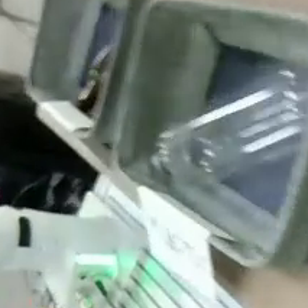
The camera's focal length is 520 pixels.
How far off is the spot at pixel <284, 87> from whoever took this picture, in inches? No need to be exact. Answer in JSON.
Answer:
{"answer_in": 22}
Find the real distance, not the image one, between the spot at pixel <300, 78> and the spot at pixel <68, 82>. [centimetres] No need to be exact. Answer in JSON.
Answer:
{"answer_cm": 52}
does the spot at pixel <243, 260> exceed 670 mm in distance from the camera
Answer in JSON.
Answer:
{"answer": false}
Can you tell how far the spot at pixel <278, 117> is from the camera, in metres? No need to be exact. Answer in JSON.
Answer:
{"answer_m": 0.57}
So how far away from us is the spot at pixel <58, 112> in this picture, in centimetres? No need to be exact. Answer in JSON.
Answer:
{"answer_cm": 84}
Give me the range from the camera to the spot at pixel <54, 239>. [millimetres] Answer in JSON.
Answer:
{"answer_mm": 944}
